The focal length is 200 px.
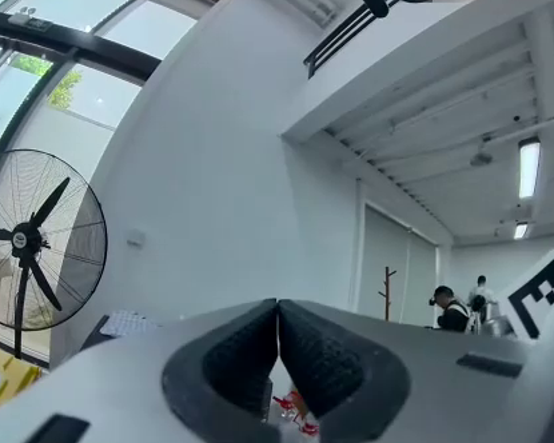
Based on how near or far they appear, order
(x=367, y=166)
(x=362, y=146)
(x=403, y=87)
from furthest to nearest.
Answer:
(x=367, y=166), (x=362, y=146), (x=403, y=87)

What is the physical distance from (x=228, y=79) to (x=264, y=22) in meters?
1.481

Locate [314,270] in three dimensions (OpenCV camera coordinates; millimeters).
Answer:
(367, 487, 1972)

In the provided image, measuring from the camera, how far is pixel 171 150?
1353 mm

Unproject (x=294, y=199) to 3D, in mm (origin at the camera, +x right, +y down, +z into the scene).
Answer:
(169, -212, 1933)

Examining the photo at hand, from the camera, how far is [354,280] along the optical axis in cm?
226.1

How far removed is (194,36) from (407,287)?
198.30 inches

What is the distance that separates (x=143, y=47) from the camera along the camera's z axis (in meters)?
1.547

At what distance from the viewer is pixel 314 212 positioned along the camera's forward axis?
6.731 ft

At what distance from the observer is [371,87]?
3.670ft

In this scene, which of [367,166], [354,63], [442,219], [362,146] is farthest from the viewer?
[442,219]

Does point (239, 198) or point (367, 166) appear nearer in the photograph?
point (239, 198)

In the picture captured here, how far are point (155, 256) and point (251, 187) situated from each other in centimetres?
92.1

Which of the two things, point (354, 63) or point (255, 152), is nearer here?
point (354, 63)

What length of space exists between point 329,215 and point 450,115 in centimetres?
164.7

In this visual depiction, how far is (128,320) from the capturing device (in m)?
0.789

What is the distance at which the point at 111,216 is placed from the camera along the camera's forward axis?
1101mm

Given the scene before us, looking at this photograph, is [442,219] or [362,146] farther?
[442,219]

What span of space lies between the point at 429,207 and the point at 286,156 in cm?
340.0

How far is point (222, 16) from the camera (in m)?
1.682

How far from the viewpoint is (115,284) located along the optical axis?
1.079 meters

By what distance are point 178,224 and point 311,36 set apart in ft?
11.776

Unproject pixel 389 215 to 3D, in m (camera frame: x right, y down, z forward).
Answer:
(1.831, -0.067, 3.051)
